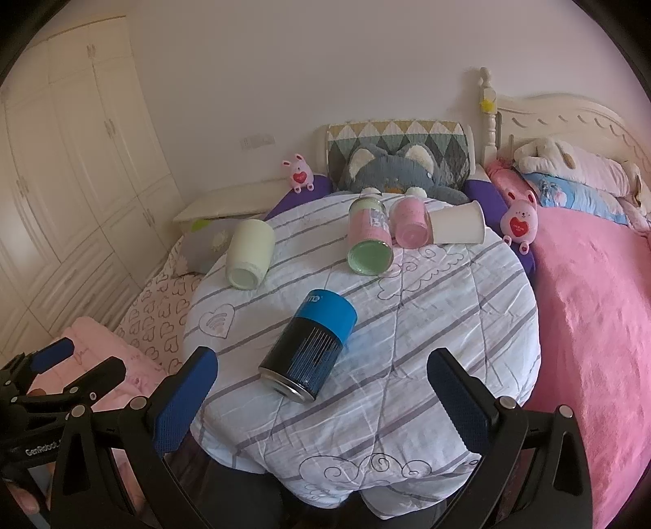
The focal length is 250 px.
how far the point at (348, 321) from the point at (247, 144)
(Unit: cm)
around 154.3 cm
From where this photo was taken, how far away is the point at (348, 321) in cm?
around 26.9 cm
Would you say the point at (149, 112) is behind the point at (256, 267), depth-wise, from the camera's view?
yes
